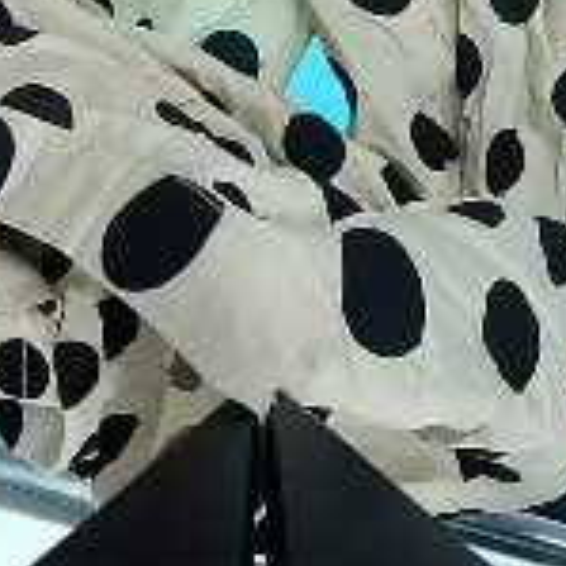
The z-distance from the camera to the spot at (552, 548) is forty-two centimetres.
The z-distance from the camera to the spot at (5, 480) is forty-four centimetres.
The spot at (62, 522) has a depth from the camera of forty-four centimetres.
The picture puts the spot at (560, 560) at a depth of forty-two centimetres.
The camera is separated from the spot at (488, 526) by forty-two centimetres.
The estimated depth of the spot at (66, 488) from the camera is forty-four centimetres.
